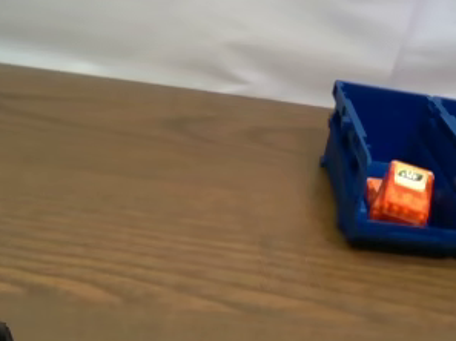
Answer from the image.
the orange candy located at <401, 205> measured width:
4.0 cm
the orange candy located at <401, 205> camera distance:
38.5 cm
